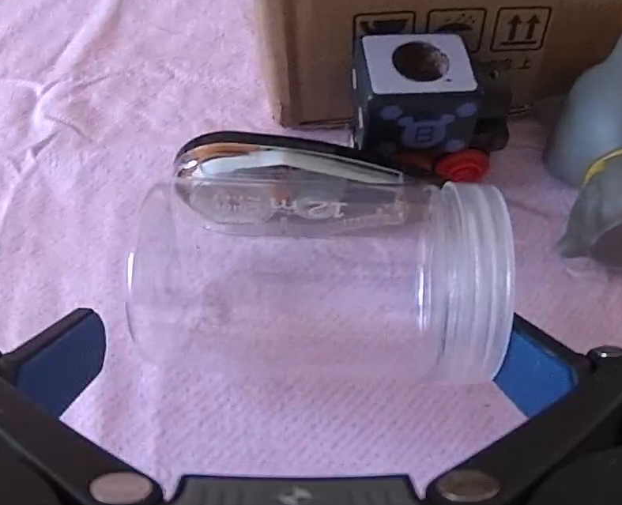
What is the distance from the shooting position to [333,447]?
0.155m

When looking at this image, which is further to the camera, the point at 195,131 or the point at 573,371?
the point at 195,131

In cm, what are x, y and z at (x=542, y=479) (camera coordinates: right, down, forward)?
(2.9, 2.9, 6.6)

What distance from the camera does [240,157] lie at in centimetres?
16.3

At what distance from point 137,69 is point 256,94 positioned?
54 millimetres

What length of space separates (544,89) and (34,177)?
19.5 centimetres

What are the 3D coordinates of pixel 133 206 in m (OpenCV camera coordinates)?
(-0.061, -0.015, 0.197)

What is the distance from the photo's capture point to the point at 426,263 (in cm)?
12.9

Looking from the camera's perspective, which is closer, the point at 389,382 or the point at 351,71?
the point at 389,382

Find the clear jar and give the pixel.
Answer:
(317,276)

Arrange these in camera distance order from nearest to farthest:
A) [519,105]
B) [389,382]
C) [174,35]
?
[389,382], [519,105], [174,35]

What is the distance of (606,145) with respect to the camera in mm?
163

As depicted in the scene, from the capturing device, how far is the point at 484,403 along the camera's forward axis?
160 millimetres

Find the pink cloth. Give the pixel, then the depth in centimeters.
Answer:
(50,88), 22.7 centimeters

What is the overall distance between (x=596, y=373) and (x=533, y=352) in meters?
0.026

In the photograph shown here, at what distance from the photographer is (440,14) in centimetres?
17.0

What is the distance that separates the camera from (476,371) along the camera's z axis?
5.08 inches

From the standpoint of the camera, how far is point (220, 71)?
0.761 ft

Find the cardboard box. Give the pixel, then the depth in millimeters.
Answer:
(538,16), 172 millimeters
